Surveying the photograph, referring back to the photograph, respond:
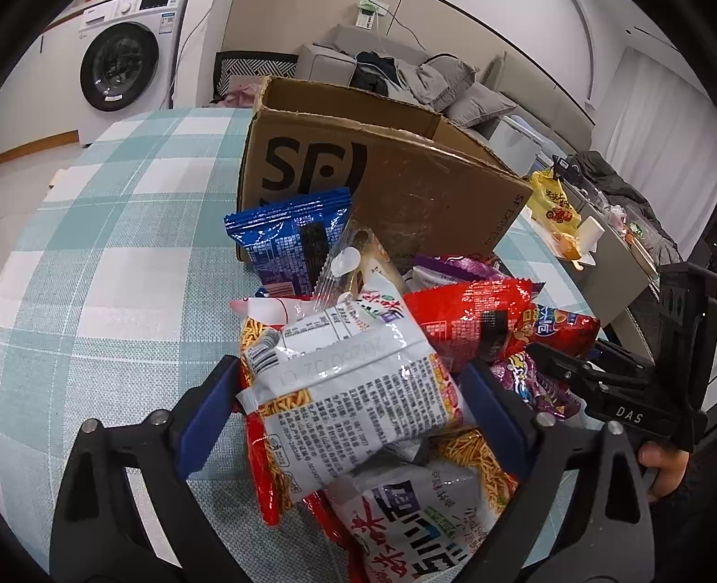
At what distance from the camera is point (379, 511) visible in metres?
0.096

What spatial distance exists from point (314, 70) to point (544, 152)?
2115mm

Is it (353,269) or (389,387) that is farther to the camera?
(353,269)

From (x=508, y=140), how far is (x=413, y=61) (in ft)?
5.061

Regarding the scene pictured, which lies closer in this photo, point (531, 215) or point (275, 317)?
point (275, 317)

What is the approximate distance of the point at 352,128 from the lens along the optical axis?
5.11 inches

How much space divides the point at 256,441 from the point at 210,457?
57mm

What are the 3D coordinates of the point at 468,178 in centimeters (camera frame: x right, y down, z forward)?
(7.6, -7.6, 17.0)

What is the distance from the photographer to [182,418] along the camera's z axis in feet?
0.215

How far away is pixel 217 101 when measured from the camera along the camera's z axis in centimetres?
139.3

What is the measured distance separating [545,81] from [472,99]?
149.9 centimetres

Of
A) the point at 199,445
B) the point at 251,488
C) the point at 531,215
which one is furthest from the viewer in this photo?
the point at 531,215

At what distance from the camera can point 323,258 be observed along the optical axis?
163 millimetres

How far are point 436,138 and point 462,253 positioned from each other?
17.5 centimetres

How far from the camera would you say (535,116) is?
213.3 centimetres

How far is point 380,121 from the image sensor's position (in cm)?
26.8

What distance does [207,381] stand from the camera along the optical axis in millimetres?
87

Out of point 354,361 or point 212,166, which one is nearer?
point 354,361

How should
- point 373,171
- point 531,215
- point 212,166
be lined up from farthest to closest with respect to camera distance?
point 531,215
point 212,166
point 373,171

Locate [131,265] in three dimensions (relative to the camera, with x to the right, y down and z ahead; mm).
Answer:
(-179, -19, 168)

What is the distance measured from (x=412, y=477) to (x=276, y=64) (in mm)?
2230

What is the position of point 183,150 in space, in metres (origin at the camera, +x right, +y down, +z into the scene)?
(-0.232, -0.185, 0.284)

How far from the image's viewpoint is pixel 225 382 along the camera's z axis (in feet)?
0.305
